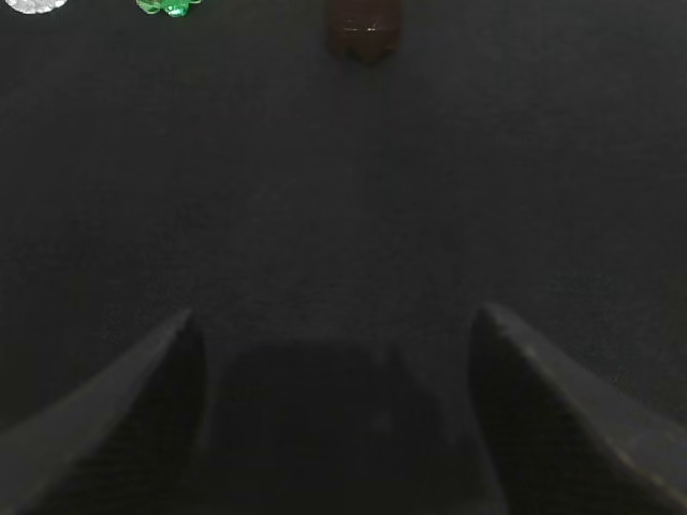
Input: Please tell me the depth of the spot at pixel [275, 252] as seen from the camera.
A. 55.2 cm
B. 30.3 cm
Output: B
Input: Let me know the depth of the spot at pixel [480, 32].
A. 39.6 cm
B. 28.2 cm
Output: A
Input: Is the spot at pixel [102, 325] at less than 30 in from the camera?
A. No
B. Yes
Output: B
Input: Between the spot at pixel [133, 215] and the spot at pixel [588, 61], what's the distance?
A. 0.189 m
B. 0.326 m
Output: B
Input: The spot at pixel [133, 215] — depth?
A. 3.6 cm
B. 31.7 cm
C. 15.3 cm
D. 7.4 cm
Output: B
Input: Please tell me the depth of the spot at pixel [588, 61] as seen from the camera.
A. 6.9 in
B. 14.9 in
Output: B
